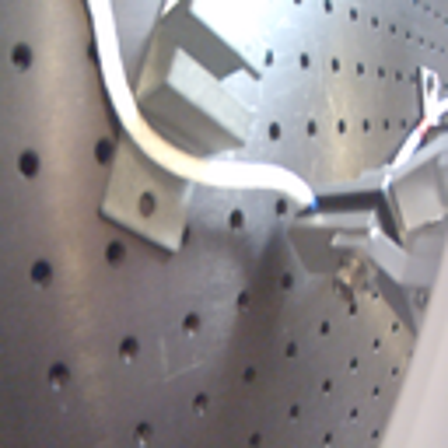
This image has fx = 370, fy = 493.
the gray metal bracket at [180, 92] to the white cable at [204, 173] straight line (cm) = 2.5
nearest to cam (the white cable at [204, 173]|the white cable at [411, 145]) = white cable at [204, 173]
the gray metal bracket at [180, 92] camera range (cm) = 8.7
